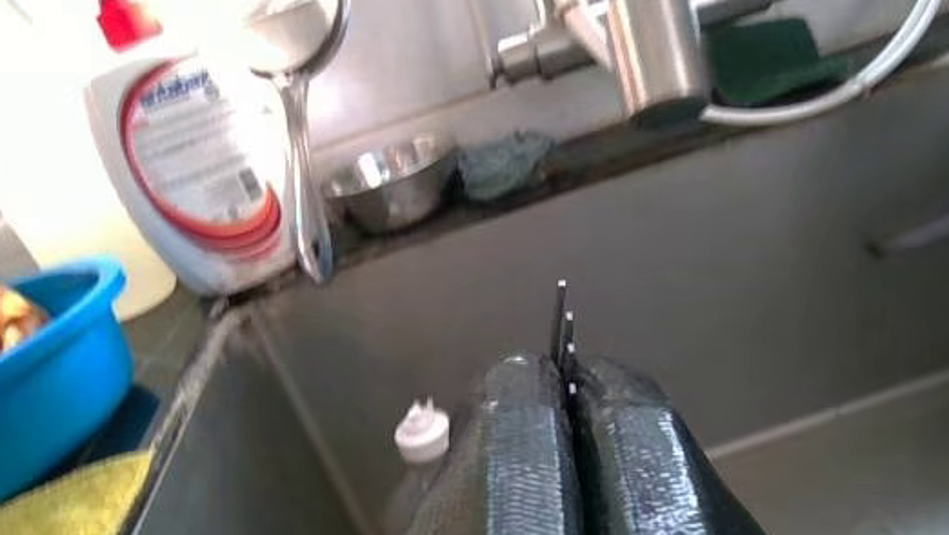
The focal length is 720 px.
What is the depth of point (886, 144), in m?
0.428
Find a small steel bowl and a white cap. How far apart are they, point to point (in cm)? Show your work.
Small steel bowl: at (391, 188), depth ≈ 40.7 cm
White cap: at (422, 430), depth ≈ 36.4 cm
Gap in the image plane ≈ 13.2 cm
Depth gap = 40.7 - 36.4 = 4.3 cm
Total distance = √(gap in the image plane² + depth gap²) = √(13.2² + 4.3²) = 13.9 cm
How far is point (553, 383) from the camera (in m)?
0.081
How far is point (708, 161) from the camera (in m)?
0.417
